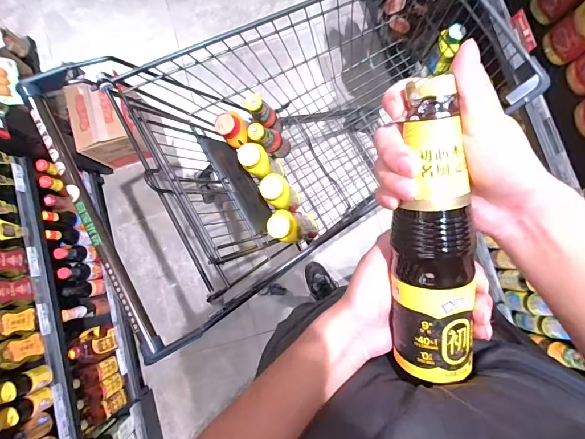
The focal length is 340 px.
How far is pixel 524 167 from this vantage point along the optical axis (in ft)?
0.768

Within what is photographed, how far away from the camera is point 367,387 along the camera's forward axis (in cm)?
28.7

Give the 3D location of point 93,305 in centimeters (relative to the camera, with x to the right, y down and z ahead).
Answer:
(-71.0, 30.5, 114.3)

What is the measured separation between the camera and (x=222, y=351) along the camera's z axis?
4.827ft

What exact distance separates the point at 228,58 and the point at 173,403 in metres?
1.489

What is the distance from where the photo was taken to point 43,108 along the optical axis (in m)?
0.496

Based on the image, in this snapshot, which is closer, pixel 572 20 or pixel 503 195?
pixel 503 195

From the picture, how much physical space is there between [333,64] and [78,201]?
4.348ft

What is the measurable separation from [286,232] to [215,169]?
0.699 feet

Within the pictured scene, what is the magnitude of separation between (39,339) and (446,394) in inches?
42.55

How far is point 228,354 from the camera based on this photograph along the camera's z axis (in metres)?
1.480

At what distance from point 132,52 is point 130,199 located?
0.614 metres

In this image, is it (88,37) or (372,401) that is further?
(88,37)

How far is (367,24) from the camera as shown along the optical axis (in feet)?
4.625

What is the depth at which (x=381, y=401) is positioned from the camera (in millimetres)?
265

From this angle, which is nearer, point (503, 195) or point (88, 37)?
point (503, 195)

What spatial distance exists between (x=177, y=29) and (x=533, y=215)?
1570 millimetres

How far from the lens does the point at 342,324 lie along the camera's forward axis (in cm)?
29.7

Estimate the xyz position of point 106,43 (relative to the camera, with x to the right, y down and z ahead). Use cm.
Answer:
(-78.4, -74.0, 135.0)

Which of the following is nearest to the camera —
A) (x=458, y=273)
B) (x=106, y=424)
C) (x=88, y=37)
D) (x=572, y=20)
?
(x=458, y=273)

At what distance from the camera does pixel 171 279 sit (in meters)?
1.364

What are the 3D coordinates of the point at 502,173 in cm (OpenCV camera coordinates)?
(13.8, -3.0, 23.4)

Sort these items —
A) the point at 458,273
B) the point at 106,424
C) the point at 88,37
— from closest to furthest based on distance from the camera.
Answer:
the point at 458,273 → the point at 106,424 → the point at 88,37
